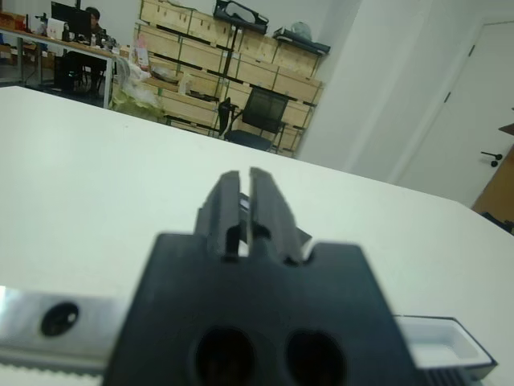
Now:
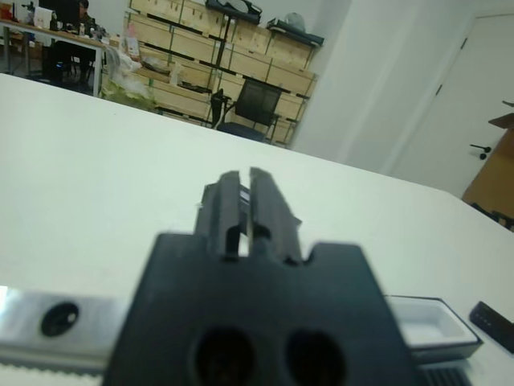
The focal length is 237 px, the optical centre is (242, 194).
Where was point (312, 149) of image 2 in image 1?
[319, 156]
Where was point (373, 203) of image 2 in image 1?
[383, 214]
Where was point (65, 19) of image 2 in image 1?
[77, 30]
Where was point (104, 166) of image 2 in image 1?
[116, 180]
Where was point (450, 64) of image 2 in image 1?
[459, 71]
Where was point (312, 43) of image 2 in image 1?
[319, 52]
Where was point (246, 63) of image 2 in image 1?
[253, 71]
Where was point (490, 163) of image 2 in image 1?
[501, 171]
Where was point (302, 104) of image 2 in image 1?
[309, 112]
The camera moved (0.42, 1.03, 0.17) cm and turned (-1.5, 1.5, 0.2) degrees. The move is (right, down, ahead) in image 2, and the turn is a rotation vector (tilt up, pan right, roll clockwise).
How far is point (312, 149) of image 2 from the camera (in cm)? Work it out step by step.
Match in image 1: (319, 156)
Lens distortion: small
Corrected for the turn = (319, 156) rotated by (1.5, -1.5, -0.2) degrees = (312, 150)
Disparity in y = 150 - 149 = 1 px, too small to triangulate
Depth ~ 295.0 cm
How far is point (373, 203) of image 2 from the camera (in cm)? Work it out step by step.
Match in image 1: (383, 214)
Lens distortion: small
Corrected for the turn = (383, 214) rotated by (1.5, -1.5, -0.2) degrees = (375, 207)
Disparity in y = 207 - 203 = 4 px, too small to triangulate
Depth ~ 50.1 cm
